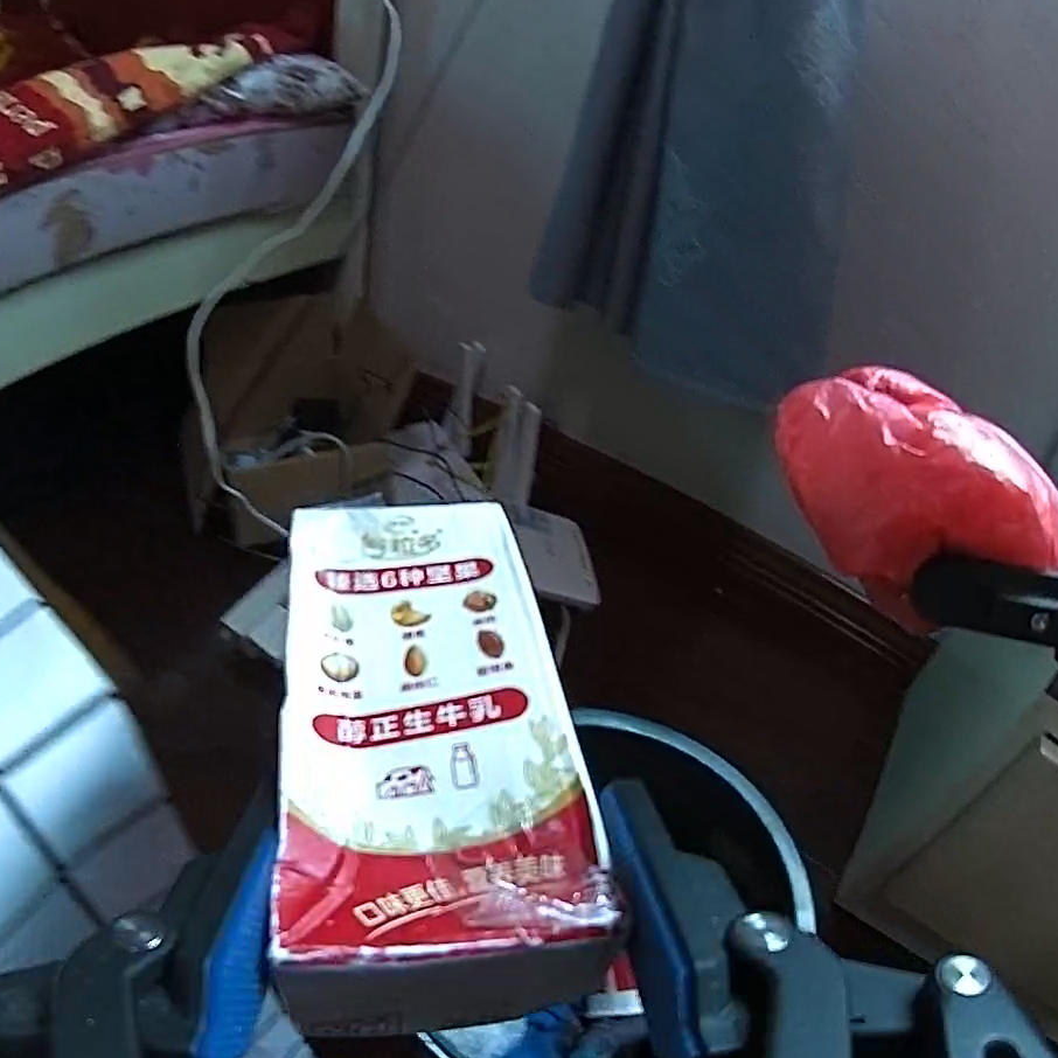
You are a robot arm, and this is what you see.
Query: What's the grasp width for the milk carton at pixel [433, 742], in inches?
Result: Around 1.9 inches across.
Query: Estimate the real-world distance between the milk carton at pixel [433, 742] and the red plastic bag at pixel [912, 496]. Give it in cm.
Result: About 12.1 centimetres.
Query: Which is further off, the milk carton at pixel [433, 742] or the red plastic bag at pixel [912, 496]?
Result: It would be the red plastic bag.
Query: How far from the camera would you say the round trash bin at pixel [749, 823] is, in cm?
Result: About 37.9 centimetres.
